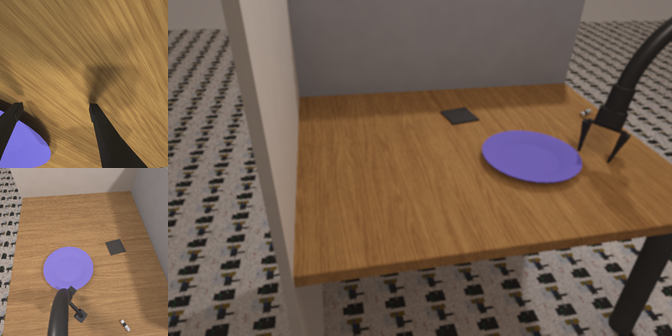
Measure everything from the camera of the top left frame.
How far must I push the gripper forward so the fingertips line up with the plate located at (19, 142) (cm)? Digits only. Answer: 3
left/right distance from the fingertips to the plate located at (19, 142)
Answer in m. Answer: left 0.08
